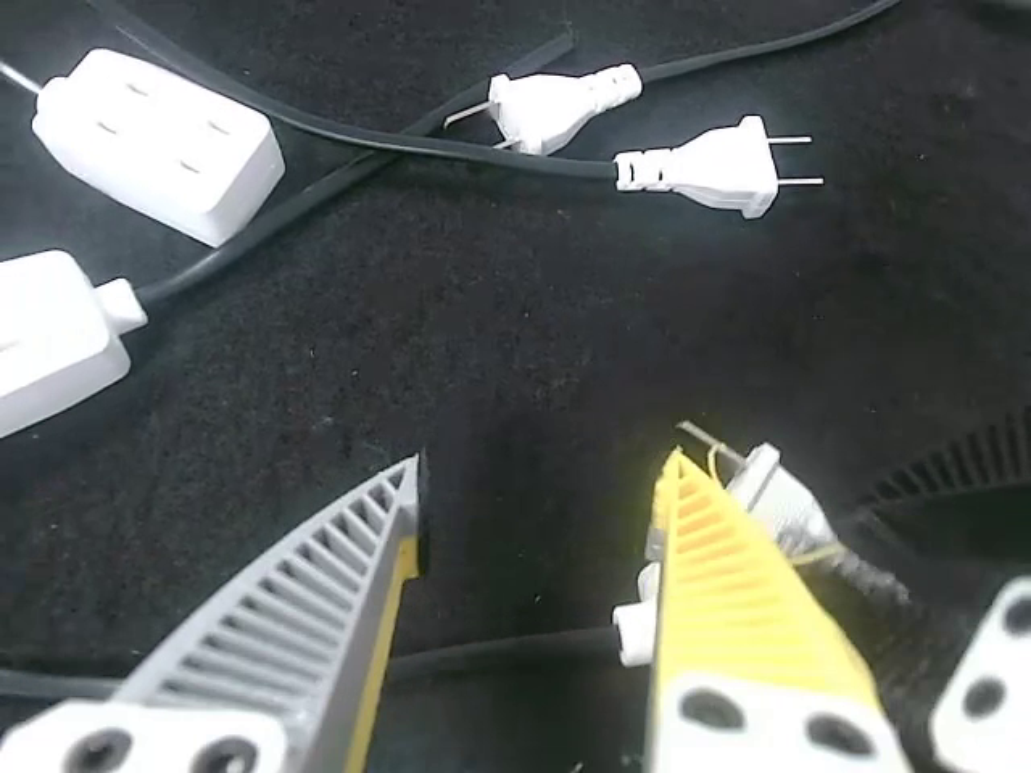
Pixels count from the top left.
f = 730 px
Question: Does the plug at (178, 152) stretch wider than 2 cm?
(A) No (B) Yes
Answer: (B)

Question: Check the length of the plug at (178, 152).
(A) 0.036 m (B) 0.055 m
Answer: (B)

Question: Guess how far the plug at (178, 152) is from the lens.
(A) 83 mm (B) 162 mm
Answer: (B)

